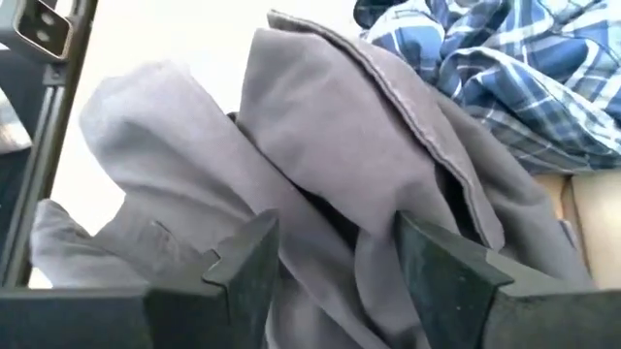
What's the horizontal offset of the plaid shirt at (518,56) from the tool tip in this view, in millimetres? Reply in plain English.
Lining my fingers up with the plaid shirt at (518,56) takes a sideways move of 103 mm right.
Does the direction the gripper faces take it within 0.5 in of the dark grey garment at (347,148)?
no
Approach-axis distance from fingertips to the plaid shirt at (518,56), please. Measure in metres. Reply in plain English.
Measured along the approach axis, the fingertips are short of the plaid shirt at (518,56) by 0.082 m.
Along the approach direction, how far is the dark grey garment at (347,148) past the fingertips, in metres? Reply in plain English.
Along the gripper's pointing direction, the dark grey garment at (347,148) lies ahead of the fingertips by 0.007 m.
